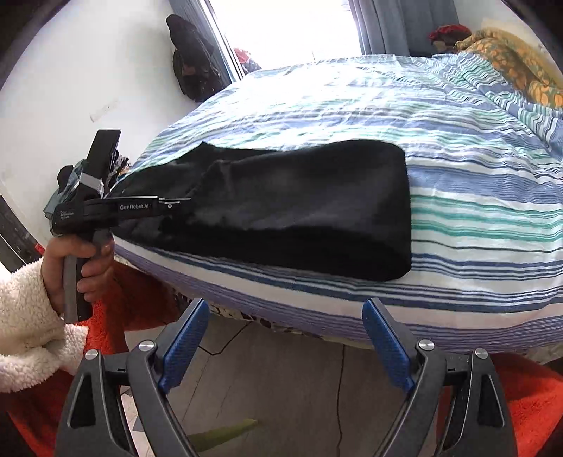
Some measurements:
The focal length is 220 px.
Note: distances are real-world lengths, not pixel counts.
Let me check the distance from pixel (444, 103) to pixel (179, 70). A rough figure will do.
3.10 m
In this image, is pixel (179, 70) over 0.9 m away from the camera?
yes
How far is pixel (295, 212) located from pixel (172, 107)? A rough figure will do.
3.09 m
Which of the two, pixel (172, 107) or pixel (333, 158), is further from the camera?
pixel (172, 107)
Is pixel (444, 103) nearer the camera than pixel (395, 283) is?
no
